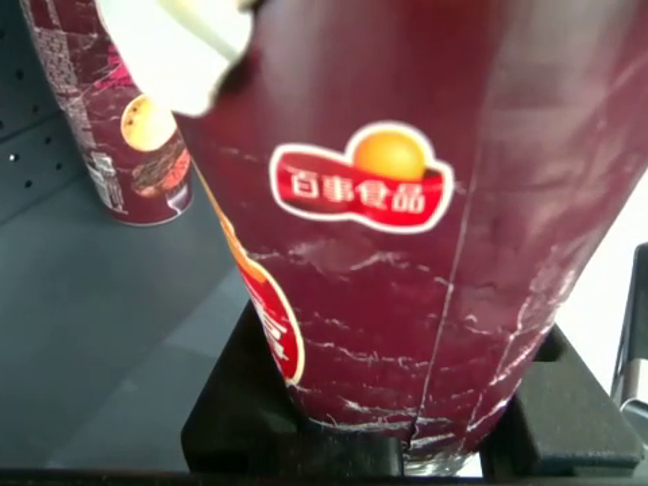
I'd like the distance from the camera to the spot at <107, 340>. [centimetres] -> About 28.4cm
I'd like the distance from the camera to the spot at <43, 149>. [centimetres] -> About 33.0cm
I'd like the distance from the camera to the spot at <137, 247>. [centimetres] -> About 33.3cm
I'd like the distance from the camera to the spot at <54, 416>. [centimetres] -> About 25.1cm
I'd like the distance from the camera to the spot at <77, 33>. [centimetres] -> About 23.1cm
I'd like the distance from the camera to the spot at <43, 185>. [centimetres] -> About 34.4cm
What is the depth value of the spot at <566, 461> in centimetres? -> About 6.2cm
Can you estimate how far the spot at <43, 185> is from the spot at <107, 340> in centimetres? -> About 14.2cm
